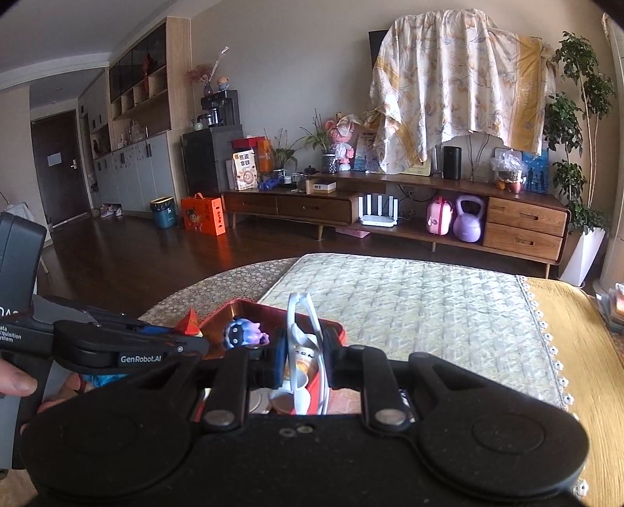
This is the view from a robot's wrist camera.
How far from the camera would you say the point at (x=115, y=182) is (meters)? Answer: The camera is 3.41 m from the point at (x=115, y=182).
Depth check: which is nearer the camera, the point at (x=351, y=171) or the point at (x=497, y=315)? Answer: The point at (x=497, y=315) is the nearer one.
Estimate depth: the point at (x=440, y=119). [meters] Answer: Depth: 1.43 m.
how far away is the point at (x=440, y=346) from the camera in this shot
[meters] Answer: Roughly 0.38 m from the viewpoint.
